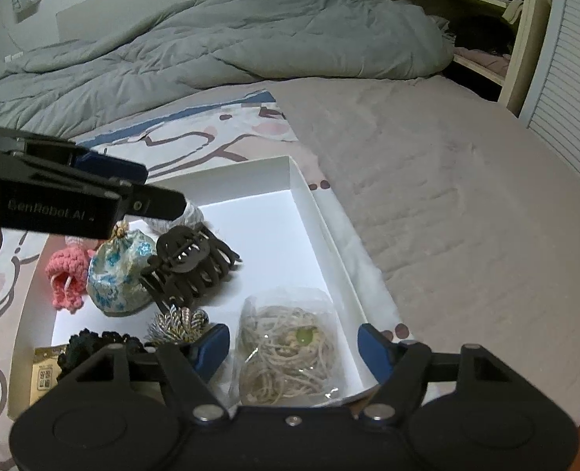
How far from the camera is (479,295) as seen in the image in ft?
0.890

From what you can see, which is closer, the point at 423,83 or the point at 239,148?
the point at 239,148

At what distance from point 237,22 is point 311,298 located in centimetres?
93.1

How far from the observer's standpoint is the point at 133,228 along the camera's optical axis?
332 mm

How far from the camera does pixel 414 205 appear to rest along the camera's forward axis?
376 mm

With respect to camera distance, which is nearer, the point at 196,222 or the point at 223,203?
the point at 196,222

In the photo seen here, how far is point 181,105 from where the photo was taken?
616mm

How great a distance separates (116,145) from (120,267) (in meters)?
0.360

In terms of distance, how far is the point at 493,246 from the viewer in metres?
0.321

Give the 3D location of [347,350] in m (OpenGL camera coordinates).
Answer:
(0.047, -0.093, -0.221)

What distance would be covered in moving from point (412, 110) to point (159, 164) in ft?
1.798

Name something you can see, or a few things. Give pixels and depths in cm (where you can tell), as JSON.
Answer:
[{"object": "black scrunchie", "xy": [94, 345]}, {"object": "white box", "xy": [321, 228], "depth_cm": 26.7}, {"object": "pink crochet doll", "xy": [67, 278], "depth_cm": 24.9}, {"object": "floral pouch", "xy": [120, 275], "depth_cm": 24.6}, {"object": "metallic tassel", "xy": [180, 323], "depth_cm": 20.6}, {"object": "grey duvet", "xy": [212, 44], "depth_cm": 64.1}]

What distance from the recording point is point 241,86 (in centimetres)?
68.2

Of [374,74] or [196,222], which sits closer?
[196,222]

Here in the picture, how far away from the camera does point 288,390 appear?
0.170 m

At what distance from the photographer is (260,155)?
0.410 meters

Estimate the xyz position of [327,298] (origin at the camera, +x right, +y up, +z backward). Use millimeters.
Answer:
(34, -57, -260)

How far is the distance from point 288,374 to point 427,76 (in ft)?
3.218
